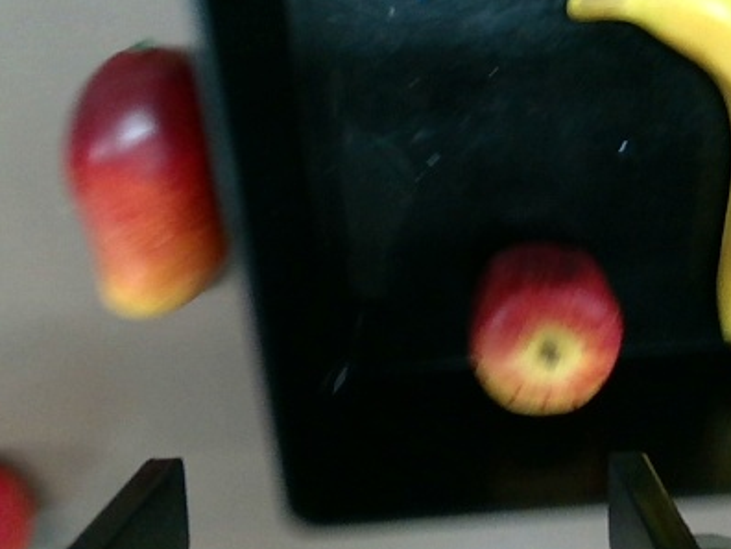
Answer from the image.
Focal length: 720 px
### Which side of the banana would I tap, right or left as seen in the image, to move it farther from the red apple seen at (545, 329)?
Left.

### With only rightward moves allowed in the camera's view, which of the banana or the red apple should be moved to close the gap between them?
The red apple.

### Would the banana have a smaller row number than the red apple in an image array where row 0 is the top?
Yes.

